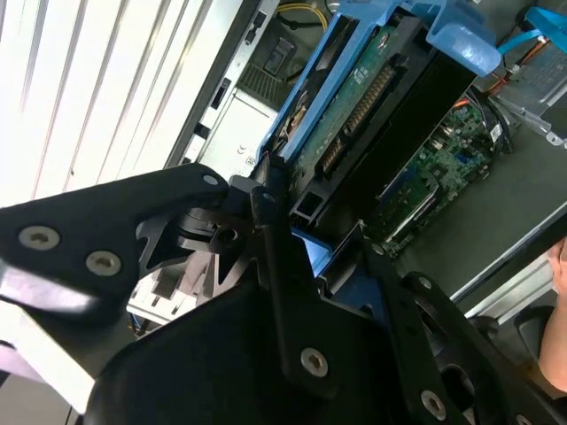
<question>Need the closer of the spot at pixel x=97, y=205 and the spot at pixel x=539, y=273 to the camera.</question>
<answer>Pretty sure it's the spot at pixel x=97, y=205.</answer>
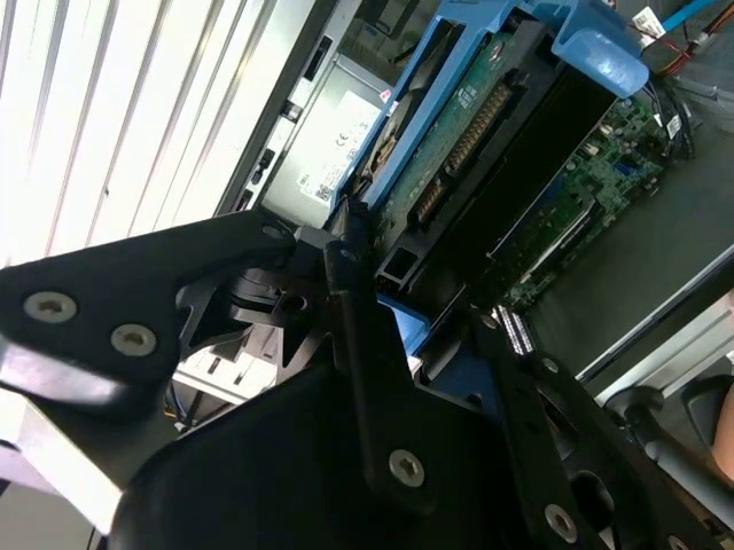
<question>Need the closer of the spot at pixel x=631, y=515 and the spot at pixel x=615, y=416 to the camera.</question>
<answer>Pretty sure it's the spot at pixel x=631, y=515.</answer>
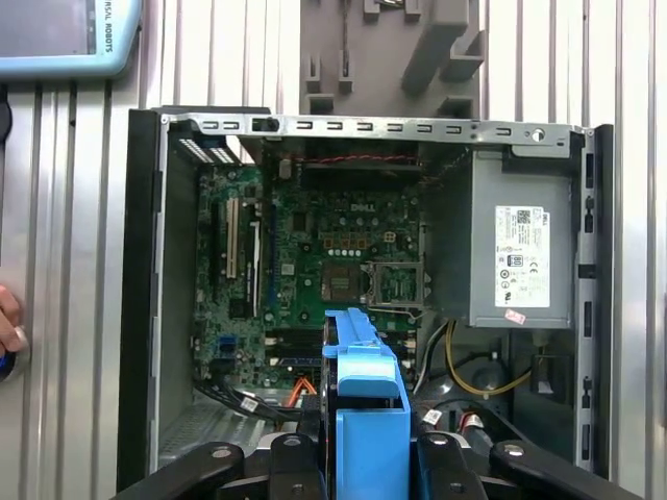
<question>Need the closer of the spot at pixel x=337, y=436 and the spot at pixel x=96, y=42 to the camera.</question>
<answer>Pretty sure it's the spot at pixel x=337, y=436.</answer>
